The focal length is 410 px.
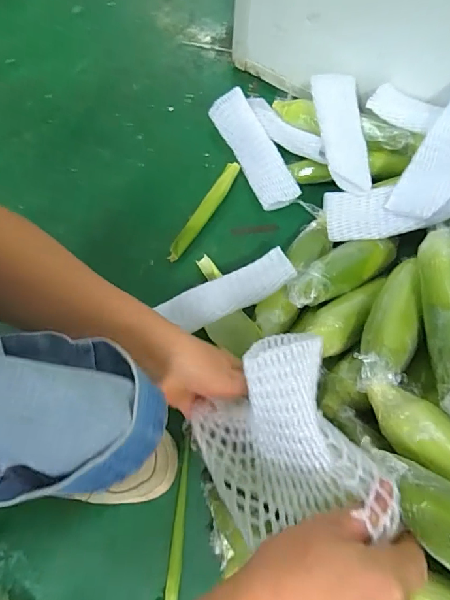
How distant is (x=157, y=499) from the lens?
0.53m

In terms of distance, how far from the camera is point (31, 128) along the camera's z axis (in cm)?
68.1

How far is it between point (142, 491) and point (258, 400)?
0.23 metres

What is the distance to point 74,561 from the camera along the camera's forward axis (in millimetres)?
514

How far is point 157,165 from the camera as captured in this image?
0.67m

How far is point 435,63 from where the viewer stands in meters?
0.60

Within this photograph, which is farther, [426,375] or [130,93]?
[130,93]

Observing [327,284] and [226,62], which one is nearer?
[327,284]

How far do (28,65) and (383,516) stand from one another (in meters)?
0.89

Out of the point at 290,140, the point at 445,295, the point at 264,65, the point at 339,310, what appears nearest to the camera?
the point at 445,295

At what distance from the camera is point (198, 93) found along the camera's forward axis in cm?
72.5

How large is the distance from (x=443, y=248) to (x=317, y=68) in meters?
0.41

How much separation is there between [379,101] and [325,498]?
49.4 centimetres

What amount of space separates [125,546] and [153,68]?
0.76 meters

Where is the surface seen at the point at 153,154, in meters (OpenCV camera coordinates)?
(-0.123, -0.253, 0.680)

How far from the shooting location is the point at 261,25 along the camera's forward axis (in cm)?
62.5

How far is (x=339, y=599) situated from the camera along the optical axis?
254mm

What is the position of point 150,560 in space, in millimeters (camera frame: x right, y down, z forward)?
(-86, 294, 515)

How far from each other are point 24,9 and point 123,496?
93.4 cm

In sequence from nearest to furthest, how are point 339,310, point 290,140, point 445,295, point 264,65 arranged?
point 445,295, point 339,310, point 290,140, point 264,65

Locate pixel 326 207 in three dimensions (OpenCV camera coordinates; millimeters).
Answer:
(138, -129, 553)

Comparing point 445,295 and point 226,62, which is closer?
point 445,295

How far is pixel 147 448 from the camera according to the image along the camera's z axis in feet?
0.96
